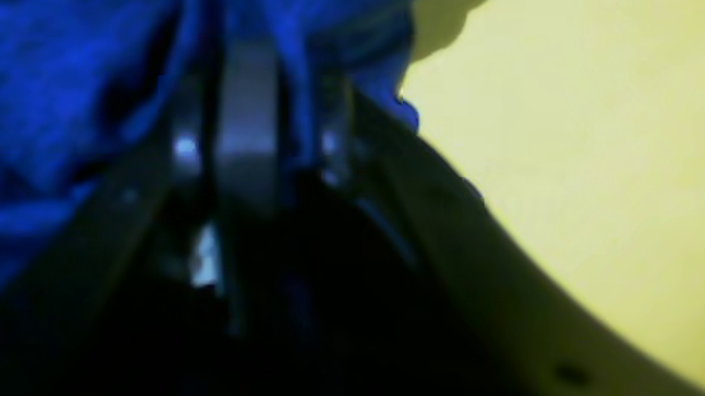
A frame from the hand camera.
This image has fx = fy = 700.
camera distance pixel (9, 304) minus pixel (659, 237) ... -2.6 in.
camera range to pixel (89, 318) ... 2.6 in.
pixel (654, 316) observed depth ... 5.4 in.
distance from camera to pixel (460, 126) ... 5.7 in.
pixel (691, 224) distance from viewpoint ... 5.3 in.
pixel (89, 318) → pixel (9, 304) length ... 0.4 in.
